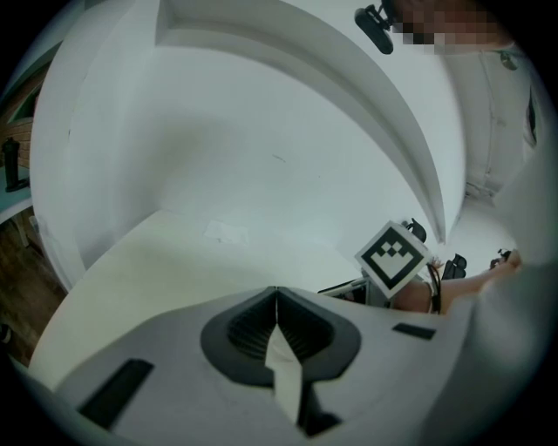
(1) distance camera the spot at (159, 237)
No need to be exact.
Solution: approx. 0.26 m
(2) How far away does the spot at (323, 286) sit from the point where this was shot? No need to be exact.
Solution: approx. 0.34 m
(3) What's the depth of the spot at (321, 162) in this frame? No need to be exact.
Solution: approx. 0.45 m
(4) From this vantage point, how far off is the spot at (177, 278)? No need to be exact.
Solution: approx. 0.20 m
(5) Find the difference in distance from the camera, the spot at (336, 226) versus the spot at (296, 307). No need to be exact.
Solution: approx. 0.52 m
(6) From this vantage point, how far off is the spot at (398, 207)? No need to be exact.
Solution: approx. 0.71 m
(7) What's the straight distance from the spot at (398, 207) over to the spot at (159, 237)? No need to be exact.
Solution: approx. 1.20 m
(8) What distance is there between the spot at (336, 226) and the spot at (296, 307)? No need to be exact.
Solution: approx. 0.59 m
